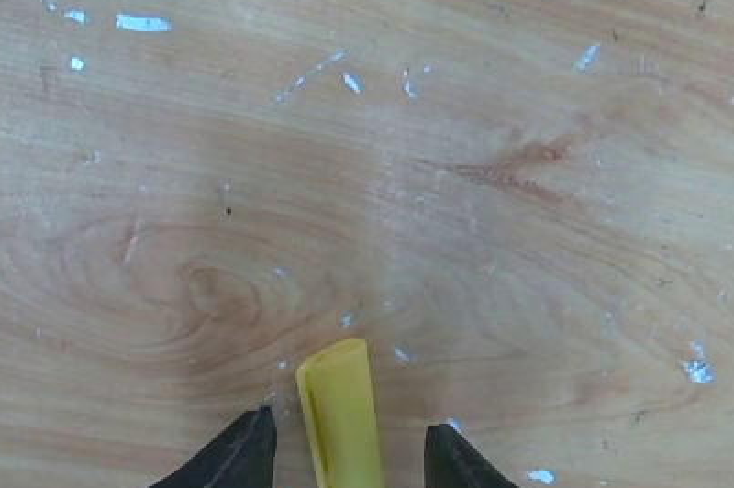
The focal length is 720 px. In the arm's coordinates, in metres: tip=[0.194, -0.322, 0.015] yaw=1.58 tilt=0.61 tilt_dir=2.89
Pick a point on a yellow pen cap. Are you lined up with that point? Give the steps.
Yellow pen cap: at (333, 377)
Where the gripper would land if it went straight down: (343, 434)
Gap right in the picture ≈ -0.003 m
Gap up in the picture ≈ 0.013 m
Picture right, in the arm's axes = (cos(yaw), sin(yaw)) = (cos(1.58), sin(1.58)) = (-0.009, 1.000)
Picture up, in the arm's axes = (-sin(yaw), cos(yaw)) = (-1.000, -0.009)
Move = gap right * picture right + gap up * picture up = -0.003 * (-0.009, 1.000) + 0.013 * (-1.000, -0.009) = (-0.013, -0.003) m
Goal = tip + move = (0.194, -0.322) + (-0.013, -0.003) = (0.181, -0.325) m
Distance to move = sqrt((-0.013)^2 + (-0.003)^2) = 0.013 m
Lined up (within 0.02 m)? 0.013 < 0.02, so yes
